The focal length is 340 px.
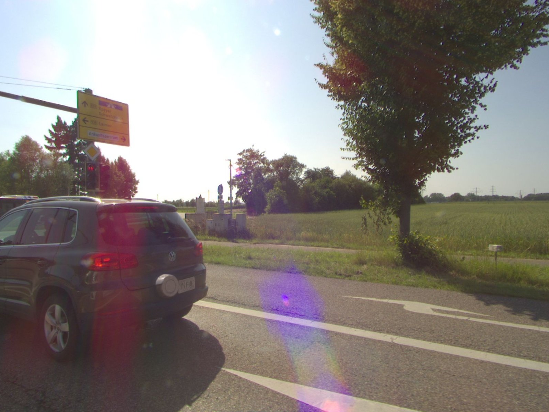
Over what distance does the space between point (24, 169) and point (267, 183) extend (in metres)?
32.7

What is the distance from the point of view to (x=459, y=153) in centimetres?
868

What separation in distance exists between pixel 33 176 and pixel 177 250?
161 ft

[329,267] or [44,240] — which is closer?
[44,240]

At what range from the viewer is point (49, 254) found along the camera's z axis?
348 cm

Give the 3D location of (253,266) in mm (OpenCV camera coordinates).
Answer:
(-597, 1605, 9246)

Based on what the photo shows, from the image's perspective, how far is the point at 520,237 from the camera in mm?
13134

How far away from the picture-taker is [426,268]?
887 cm

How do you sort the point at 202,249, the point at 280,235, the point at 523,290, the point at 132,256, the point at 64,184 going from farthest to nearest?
the point at 64,184
the point at 280,235
the point at 523,290
the point at 202,249
the point at 132,256

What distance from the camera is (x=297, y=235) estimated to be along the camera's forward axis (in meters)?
17.9

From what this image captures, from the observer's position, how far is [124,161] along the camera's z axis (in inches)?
3000

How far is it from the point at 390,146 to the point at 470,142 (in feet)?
6.76

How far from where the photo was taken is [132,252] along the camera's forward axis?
337cm

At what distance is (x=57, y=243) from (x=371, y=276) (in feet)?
22.2

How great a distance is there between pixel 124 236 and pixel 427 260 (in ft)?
26.5

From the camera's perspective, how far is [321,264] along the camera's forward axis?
10028 mm

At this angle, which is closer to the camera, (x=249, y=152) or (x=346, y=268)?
(x=346, y=268)

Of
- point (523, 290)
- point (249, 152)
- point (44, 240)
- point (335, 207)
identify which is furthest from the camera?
point (249, 152)

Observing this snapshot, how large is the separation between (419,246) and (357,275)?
2296 mm

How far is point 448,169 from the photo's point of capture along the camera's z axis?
9.38 meters

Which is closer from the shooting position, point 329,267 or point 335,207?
point 329,267

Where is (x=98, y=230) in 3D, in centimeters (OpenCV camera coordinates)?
(-179, 24, 333)

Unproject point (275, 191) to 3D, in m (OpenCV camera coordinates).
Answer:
(0.13, -1.89, 44.94)
